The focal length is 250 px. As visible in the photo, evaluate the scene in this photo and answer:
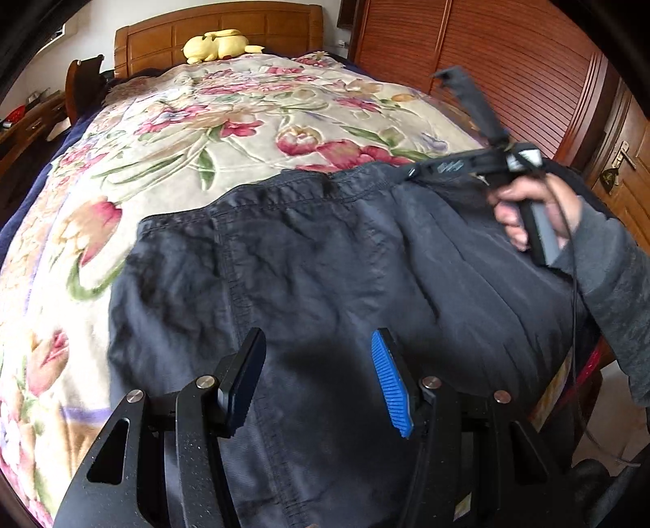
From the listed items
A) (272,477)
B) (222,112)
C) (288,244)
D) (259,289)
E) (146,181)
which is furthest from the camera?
(222,112)

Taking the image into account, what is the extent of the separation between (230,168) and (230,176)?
0.90 inches

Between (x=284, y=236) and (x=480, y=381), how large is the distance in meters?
0.180

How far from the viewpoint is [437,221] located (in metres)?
0.225

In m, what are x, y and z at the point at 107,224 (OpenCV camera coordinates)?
(-0.267, -0.062, 0.227)

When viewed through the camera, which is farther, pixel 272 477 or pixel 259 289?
pixel 259 289

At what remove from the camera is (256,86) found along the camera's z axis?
0.655m

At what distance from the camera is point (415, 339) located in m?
0.146

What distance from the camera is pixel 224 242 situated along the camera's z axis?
186 millimetres

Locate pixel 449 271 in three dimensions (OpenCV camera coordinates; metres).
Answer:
(0.109, -0.002, 0.187)

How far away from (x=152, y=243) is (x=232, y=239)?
69 mm

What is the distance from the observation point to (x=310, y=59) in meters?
1.030

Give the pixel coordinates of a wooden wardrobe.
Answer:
(507, 61)

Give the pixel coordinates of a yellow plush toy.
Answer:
[217,44]

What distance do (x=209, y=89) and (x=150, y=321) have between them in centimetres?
87.8

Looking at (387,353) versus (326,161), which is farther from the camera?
(326,161)

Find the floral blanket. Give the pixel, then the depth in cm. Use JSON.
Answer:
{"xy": [228, 121], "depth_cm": 42.7}

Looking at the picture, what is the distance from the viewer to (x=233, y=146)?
358 millimetres

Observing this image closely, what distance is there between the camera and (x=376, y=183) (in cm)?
26.8

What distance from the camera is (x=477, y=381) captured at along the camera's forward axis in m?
0.123
